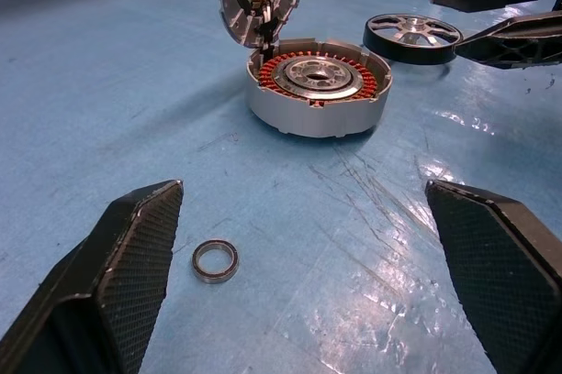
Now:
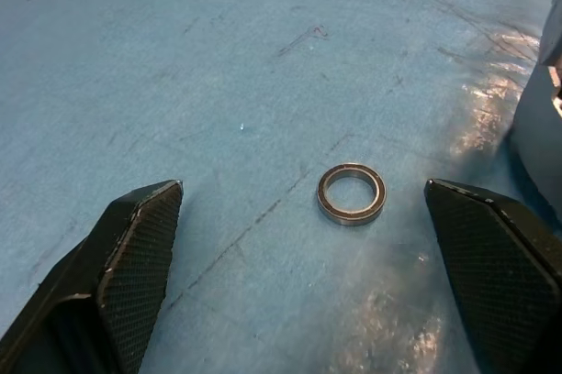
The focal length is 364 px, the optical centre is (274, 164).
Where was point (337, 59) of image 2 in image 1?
[238, 161]
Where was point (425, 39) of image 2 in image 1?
[303, 158]
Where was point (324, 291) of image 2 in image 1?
[177, 324]
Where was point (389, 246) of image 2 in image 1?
[230, 299]
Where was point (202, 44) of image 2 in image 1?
[144, 130]
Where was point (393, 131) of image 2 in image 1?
[259, 221]
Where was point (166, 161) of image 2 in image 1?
[91, 218]
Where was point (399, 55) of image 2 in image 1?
[282, 166]
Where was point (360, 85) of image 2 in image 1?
[248, 184]
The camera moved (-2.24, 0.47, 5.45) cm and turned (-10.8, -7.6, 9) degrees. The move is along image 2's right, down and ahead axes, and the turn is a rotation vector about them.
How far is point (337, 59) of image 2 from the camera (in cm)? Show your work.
In image 1: (238, 161)
Lens distortion: small
Without the rotation = (238, 161) rotated by (10.8, 7.6, -9) degrees = (281, 94)
Disparity in x = 281 - 337 = -56 px
Pixels from centre = 281 - 274 = 7 px
Depth = (focal length * move right - pixels from centre * move ahead) / disparity = (364 * (-2.24) - 7 * 5.45) / (-56) = (-815.36 - 38.15) / (-56) = -853.51 / (-56) = 15.2 cm
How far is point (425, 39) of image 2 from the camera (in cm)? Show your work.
In image 1: (303, 158)
Lens distortion: small
Without the rotation = (303, 158) rotated by (10.8, 7.6, -9) degrees = (347, 79)
Disparity in x = 347 - 425 = -78 px
Pixels from centre = 347 - 274 = 73 px
Depth = (focal length * move right - pixels from centre * move ahead) / disparity = (364 * (-2.24) - 73 * 5.45) / (-78) = (-815.36 - 397.85) / (-78) = -1213.21 / (-78) = 15.6 cm
